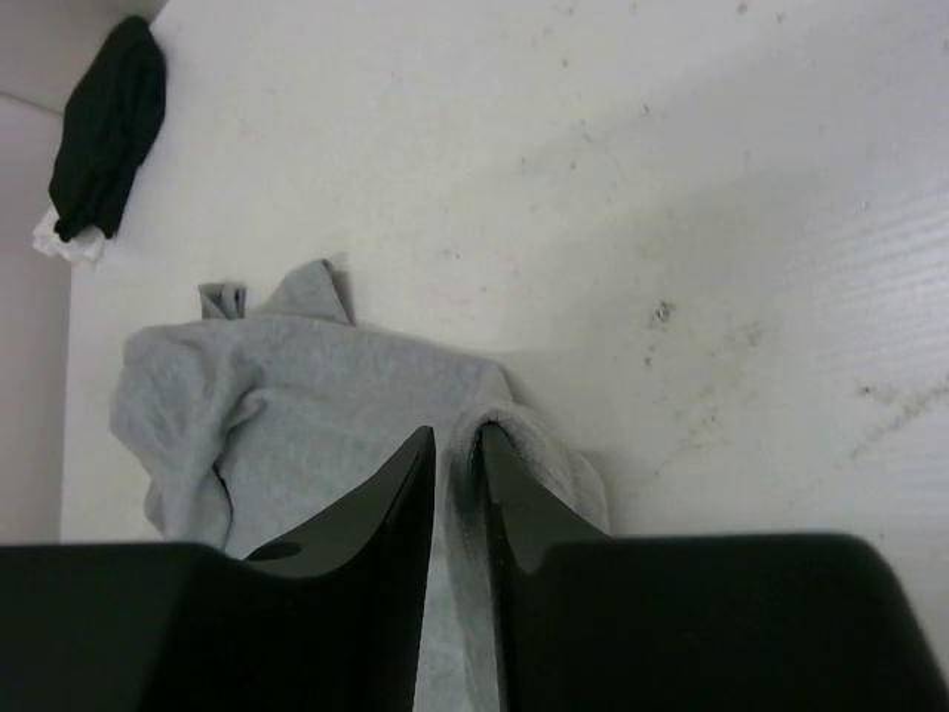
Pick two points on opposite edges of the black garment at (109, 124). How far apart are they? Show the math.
True size ≈ 23.1 cm
Opposite edges: (61, 238), (149, 30)
Apparent size = √((149 − 61)² + (238 − 30)²) = 226 px
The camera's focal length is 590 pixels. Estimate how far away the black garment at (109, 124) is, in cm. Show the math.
Depth = focal length × true size ÷ apparent size = 590 × 23.1 ÷ 226 = 60.3 cm
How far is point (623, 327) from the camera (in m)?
0.223
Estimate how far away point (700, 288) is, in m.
0.204
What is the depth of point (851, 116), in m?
0.178
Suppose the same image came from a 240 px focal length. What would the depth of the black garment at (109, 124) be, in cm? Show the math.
Depth = focal length × true size ÷ apparent size = 240 × 23.1 ÷ 226 = 24.5 cm
